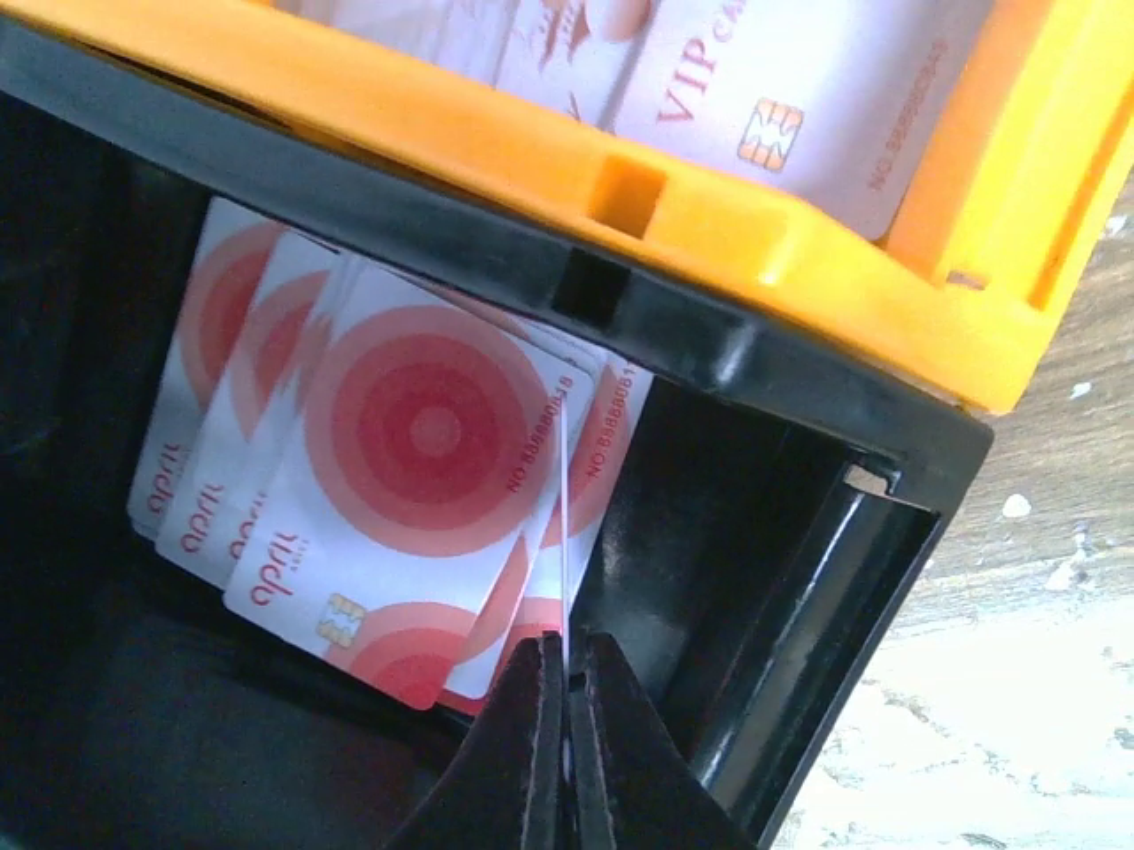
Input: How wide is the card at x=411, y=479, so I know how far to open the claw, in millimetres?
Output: 54mm, roughly.
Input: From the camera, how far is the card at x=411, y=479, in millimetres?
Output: Roughly 148mm from the viewpoint.
